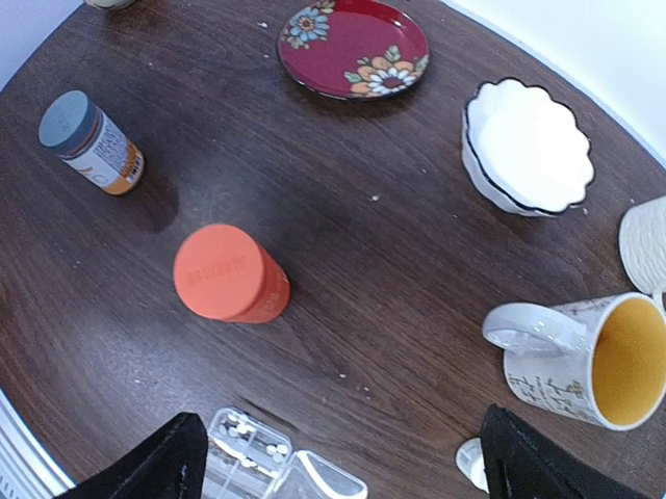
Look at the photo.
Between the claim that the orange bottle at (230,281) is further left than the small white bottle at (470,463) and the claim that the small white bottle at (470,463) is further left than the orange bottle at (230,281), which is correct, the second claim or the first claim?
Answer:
The first claim.
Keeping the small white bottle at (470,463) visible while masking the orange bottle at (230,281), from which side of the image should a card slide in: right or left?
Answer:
Left.
